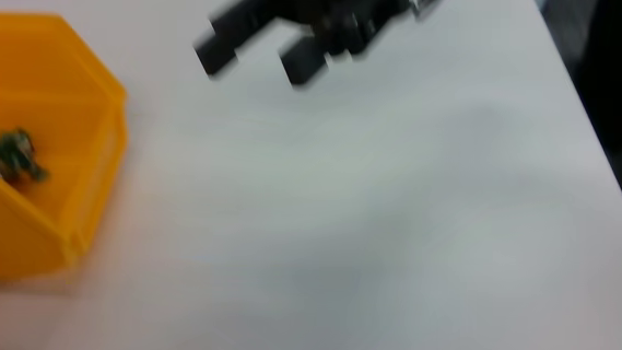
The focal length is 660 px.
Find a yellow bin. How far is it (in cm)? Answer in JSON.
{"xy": [9, 72], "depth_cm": 45.0}
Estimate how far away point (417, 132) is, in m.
0.517
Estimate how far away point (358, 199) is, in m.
0.467
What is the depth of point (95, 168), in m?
0.416
